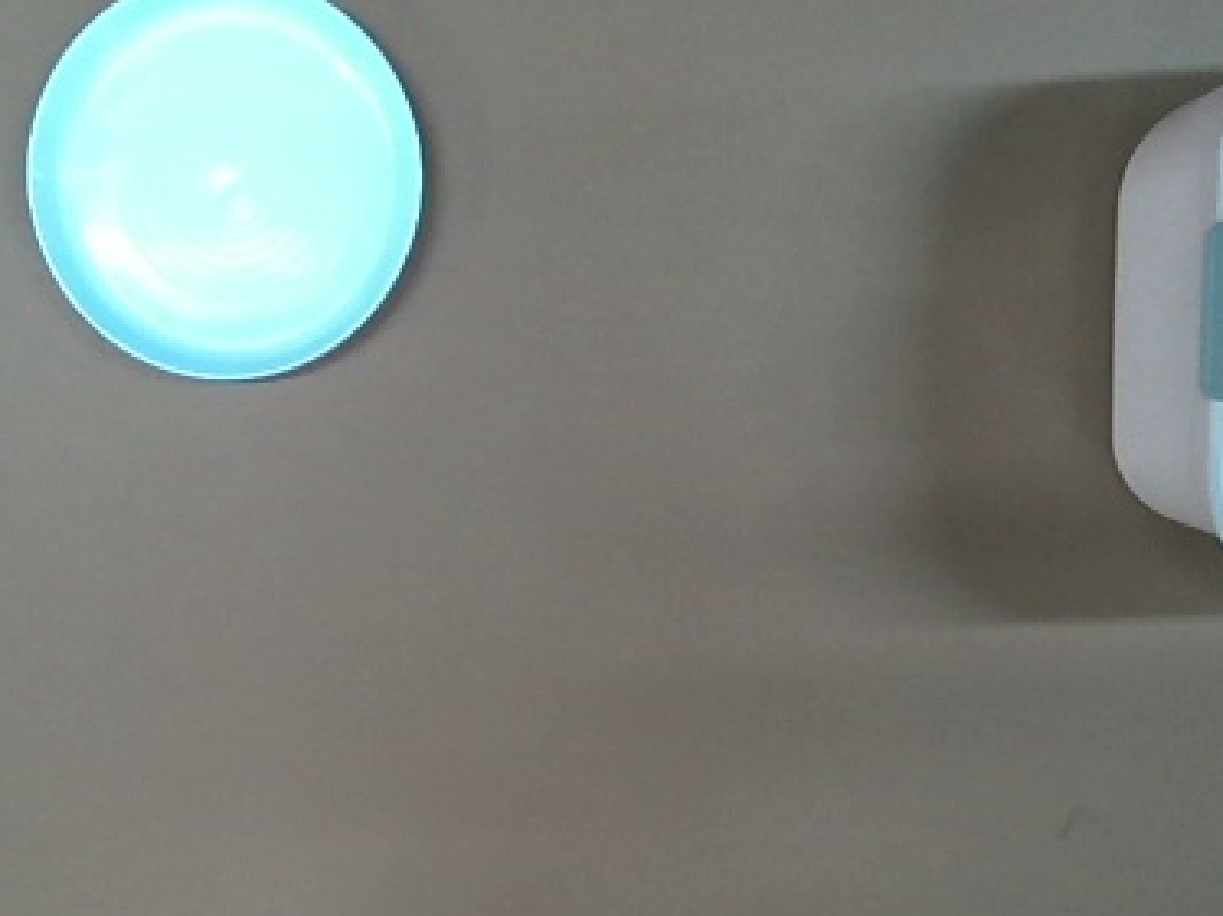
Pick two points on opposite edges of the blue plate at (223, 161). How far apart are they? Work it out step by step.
True span ≈ 18.4 cm
Opposite edges: (27, 175), (420, 175)
Span in the image = 420 - 27 = 393 px
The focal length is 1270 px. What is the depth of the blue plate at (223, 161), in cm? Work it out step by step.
Depth = focal length · true span / span in the image = 1270 · 18.4 / 393 = 59.5 cm
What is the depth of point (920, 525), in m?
0.62
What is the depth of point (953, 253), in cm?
60.2
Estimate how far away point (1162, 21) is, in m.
0.58
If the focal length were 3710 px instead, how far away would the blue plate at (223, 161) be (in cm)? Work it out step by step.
Depth = focal length · true span / span in the image = 3710 · 18.4 / 393 = 173.7 cm
